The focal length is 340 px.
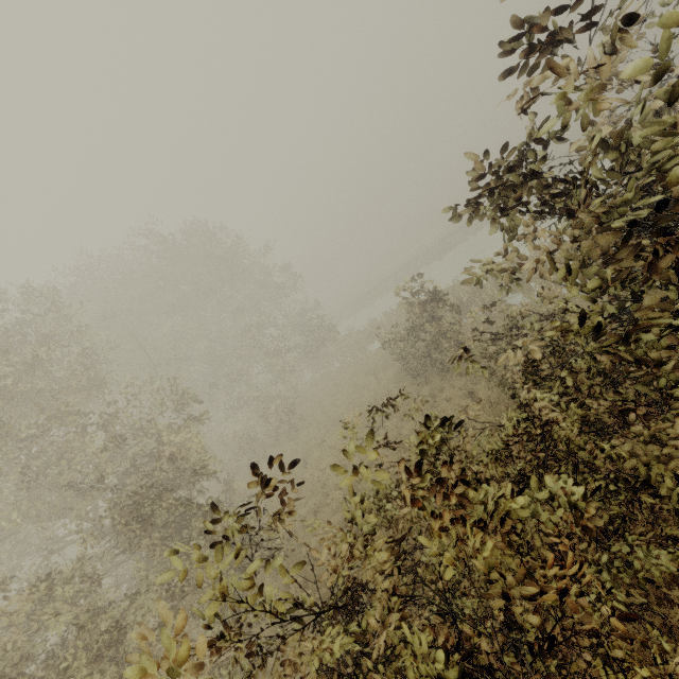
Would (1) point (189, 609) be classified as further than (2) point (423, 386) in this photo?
No

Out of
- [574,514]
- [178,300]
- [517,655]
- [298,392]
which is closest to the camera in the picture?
[574,514]

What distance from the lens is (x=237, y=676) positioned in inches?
106

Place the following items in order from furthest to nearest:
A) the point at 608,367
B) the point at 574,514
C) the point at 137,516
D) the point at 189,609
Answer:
the point at 189,609, the point at 137,516, the point at 608,367, the point at 574,514

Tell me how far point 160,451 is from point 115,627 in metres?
4.28

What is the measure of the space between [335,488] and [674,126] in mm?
12579

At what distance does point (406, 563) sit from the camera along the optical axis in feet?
15.5

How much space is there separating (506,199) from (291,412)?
693 inches

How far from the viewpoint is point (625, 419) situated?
424 centimetres

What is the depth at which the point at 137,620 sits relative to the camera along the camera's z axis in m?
6.21

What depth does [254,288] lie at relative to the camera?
993 inches

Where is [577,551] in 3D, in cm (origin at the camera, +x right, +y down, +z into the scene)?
(253, 224, 360)

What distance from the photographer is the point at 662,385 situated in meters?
3.03

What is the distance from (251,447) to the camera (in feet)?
65.4

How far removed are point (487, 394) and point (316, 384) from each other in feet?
50.3

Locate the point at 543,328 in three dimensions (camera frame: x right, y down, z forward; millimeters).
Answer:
(2806, -153, 4664)

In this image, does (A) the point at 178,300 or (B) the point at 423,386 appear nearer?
(B) the point at 423,386

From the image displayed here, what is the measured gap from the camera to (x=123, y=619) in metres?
7.24

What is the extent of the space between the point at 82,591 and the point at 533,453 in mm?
7582

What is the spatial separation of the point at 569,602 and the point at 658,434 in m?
2.80

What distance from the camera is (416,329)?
43.9ft

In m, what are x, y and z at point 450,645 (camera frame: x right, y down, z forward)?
(0.83, 2.30, 2.55)
